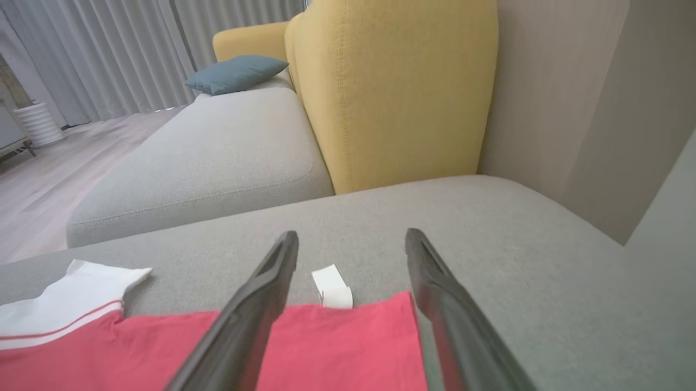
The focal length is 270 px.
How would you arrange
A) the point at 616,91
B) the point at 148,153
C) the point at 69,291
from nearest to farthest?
the point at 69,291
the point at 616,91
the point at 148,153

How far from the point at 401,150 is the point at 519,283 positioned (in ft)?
1.044

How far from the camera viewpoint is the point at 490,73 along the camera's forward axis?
0.455 metres

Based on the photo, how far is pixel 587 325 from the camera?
0.683ft

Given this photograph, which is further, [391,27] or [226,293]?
[391,27]

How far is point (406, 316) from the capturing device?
20.2cm

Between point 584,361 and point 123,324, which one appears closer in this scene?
point 584,361

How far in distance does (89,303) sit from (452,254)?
1.220ft

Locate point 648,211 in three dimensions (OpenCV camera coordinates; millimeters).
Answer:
(589, -12, 499)

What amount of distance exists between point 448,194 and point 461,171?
198mm

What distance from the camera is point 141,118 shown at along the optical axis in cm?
288.9

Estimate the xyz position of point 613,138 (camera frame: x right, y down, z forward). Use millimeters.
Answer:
(385, -115, 374)

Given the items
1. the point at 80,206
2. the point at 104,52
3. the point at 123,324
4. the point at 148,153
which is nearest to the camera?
the point at 123,324

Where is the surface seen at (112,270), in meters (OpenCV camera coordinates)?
(-0.273, 0.061, 0.302)

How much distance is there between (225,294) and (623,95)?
54.6 cm

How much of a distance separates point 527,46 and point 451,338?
0.531 metres

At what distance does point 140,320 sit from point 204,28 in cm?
365.7

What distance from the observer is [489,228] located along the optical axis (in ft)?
1.023

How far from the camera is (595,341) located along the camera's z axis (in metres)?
0.198

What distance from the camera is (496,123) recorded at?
511 mm

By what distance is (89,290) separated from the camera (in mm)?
277

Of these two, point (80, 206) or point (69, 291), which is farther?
point (80, 206)

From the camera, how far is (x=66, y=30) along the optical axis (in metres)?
2.533
